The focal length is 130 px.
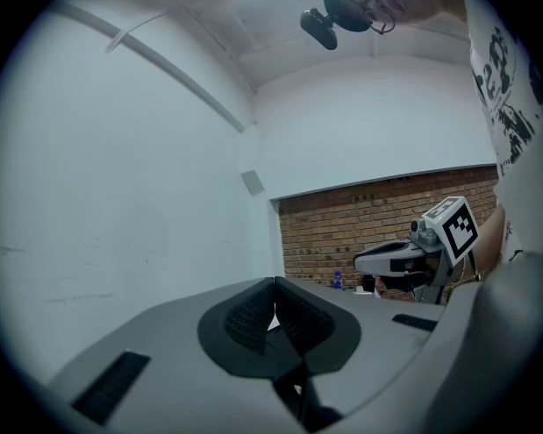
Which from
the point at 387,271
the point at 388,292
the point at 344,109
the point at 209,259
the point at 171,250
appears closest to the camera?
the point at 387,271

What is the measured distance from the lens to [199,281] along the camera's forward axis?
698 mm

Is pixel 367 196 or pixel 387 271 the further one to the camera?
pixel 367 196

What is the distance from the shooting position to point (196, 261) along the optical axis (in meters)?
0.71

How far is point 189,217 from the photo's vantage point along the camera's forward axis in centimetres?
71.1

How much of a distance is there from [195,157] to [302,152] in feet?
3.15

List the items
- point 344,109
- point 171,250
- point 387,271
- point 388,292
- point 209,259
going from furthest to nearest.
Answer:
point 344,109 → point 388,292 → point 209,259 → point 171,250 → point 387,271

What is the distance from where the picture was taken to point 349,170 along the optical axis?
1.02m

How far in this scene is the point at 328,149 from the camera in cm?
110.8

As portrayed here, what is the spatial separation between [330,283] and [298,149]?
4.563 ft

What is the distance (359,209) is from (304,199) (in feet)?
1.80

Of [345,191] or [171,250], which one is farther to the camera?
[345,191]

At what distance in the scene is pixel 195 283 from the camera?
67.0cm

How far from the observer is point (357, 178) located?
3.268 ft

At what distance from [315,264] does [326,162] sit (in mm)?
998

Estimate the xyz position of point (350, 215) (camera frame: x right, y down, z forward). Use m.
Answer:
(0.752, -0.013, 1.145)

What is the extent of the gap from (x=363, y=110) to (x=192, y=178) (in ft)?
5.56

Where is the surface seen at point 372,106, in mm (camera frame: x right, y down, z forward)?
(1053, -1158, 913)

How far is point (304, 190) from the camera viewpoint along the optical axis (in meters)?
1.19

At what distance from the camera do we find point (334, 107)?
1088 mm

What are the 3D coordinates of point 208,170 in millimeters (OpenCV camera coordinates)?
(-458, -334, 876)

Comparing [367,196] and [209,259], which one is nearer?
[209,259]

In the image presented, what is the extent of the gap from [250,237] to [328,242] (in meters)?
0.76
